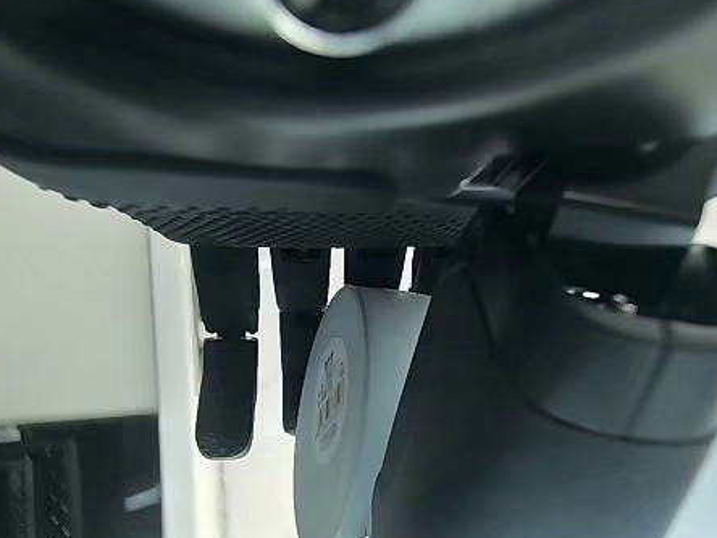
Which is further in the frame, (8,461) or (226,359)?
(8,461)

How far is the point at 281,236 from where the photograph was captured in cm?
10.5

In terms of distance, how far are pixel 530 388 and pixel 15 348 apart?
0.739m

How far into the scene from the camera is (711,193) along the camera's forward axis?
0.191ft

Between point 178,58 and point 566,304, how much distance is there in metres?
0.051

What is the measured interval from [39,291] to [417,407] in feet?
2.344

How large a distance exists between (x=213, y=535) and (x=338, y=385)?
63.6 centimetres

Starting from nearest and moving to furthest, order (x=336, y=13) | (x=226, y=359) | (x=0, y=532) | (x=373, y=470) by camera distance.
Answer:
(x=336, y=13)
(x=373, y=470)
(x=226, y=359)
(x=0, y=532)

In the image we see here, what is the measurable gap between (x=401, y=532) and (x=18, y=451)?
2.320ft

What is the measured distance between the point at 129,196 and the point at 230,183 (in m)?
0.017

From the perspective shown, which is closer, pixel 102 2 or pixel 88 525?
pixel 102 2

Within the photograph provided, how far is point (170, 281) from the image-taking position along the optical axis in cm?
65.3

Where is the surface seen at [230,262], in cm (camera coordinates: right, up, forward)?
(-3.6, 0.2, 13.6)

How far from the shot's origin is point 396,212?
8.3 cm

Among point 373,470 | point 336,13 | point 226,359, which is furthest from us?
point 226,359

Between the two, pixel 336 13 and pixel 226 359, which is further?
pixel 226 359

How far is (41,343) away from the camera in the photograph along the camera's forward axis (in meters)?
0.627

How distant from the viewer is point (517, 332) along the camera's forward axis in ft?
0.199

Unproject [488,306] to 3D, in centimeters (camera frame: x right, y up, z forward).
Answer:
(1.7, -0.5, 6.4)

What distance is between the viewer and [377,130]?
0.057 metres

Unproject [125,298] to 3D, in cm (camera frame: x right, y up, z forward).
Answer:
(-32.2, -4.1, 66.0)

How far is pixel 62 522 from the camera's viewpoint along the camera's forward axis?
1.907 ft

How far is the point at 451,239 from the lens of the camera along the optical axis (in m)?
0.105
